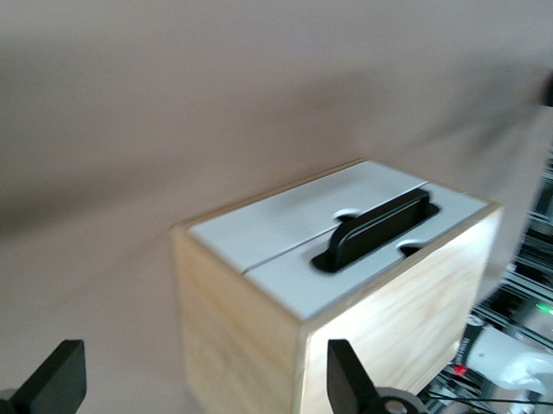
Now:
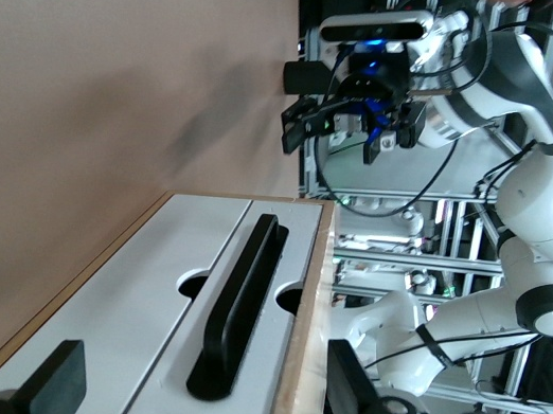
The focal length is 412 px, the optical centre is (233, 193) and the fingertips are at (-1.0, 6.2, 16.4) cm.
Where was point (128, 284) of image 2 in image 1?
[304, 202]
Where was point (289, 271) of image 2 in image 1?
[421, 234]
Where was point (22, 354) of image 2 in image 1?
[228, 214]
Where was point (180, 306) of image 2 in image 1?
[329, 225]
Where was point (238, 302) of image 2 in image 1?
[360, 231]
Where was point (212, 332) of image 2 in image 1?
[334, 239]
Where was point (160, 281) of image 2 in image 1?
[326, 208]
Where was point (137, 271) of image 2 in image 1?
[313, 198]
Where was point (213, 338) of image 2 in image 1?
[334, 241]
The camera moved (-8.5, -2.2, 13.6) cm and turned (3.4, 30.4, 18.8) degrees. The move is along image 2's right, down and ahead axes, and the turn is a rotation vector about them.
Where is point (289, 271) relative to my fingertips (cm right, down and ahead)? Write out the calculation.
Match in image 1: (421, 234)
Lens distortion: small
With the camera's turn undone = (421, 234) rotated by (-3.4, -30.4, -18.8) degrees = (201, 231)
Shift in x = 201 − 289 = -88 px
Pixels from centre = 201 − 233 = -32 px
Depth = (focal length × move right − pixels from centre × move ahead) / shift = (412 × (-8.5) − (-32) × 13.6) / (-88) = (-3502 − (-435.2)) / (-88) = -3066.8 / (-88) = 34.9 cm
Right of the camera = (x − centre x) × depth / focal length = (289 − 233) × 34.9 / 412 = 4.7 cm
Down from the camera = (y − centre y) × depth / focal length = (271 − 193) × 34.9 / 412 = 6.6 cm
Offset = (right, down, depth) − fingertips = (4.7, 6.6, 34.9) − (-1.0, 6.2, 16.4) = (5.7, 0.4, 18.5) cm
Would closing now pinch that exact spot? no
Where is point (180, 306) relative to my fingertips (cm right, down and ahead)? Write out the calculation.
Match in image 1: (329, 225)
Lens distortion: small
With the camera's turn undone = (329, 225) rotated by (-3.4, -30.4, -18.8) degrees = (119, 254)
Shift in x = 119 − 180 = -61 px
Pixels from centre = 119 − 233 = -114 px
Depth = (focal length × move right − pixels from centre × move ahead) / shift = (412 × (-8.5) − (-114) × 13.6) / (-61) = (-3502 − (-1550.4)) / (-61) = -1951.6 / (-61) = 32.0 cm
Right of the camera = (x − centre x) × depth / focal length = (180 − 233) × 32.0 / 412 = -4.1 cm
Down from the camera = (y − centre y) × depth / focal length = (306 − 193) × 32.0 / 412 = 8.8 cm
Offset = (right, down, depth) − fingertips = (-4.1, 8.8, 32.0) − (-1.0, 6.2, 16.4) = (-3.1, 2.6, 15.6) cm
Would closing now pinch that exact spot? no
